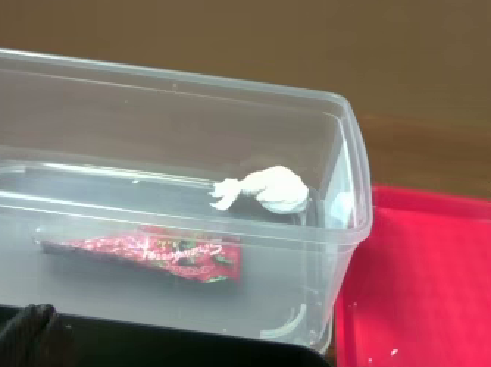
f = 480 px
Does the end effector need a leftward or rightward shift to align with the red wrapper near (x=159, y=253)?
left
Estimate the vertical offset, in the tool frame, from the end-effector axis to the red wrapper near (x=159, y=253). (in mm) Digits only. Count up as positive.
-131
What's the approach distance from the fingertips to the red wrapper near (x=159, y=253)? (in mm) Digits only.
199
